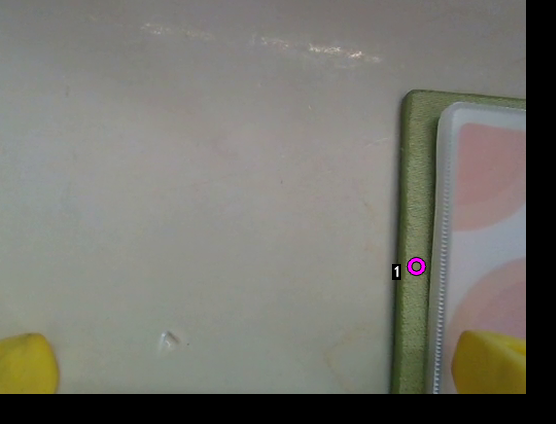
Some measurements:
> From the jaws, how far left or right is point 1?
4 centimeters to the right
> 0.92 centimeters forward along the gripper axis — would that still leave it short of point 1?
Yes
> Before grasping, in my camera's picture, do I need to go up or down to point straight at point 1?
Up
